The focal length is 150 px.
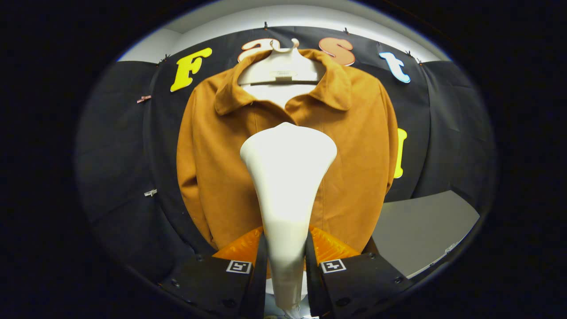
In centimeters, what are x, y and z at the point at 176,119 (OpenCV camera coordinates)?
(-59.6, -28.4, 58.0)

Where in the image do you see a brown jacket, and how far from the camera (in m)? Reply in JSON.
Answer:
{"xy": [212, 168], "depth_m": 0.218}

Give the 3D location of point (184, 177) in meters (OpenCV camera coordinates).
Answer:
(-0.208, 0.027, 0.241)

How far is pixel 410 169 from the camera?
2.133ft

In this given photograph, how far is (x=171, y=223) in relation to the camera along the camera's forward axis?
0.713 meters

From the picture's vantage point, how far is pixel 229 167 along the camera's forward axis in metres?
0.211

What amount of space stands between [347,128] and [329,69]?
0.345 feet

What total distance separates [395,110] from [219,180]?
861 mm

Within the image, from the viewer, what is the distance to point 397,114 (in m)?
0.570

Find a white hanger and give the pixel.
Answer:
(284, 67)

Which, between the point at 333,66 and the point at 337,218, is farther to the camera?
the point at 337,218

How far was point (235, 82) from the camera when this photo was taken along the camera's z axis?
17.3cm

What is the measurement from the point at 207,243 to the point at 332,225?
96.0 centimetres

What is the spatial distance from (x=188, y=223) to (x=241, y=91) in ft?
3.187

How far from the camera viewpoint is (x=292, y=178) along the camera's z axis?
0.367ft

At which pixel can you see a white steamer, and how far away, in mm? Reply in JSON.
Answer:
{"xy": [287, 186], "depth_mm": 111}

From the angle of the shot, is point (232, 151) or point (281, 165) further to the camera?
point (232, 151)

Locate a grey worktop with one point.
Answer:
(421,226)

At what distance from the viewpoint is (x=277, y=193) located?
110 mm

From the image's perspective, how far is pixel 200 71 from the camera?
0.509 metres

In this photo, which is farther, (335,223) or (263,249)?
(335,223)
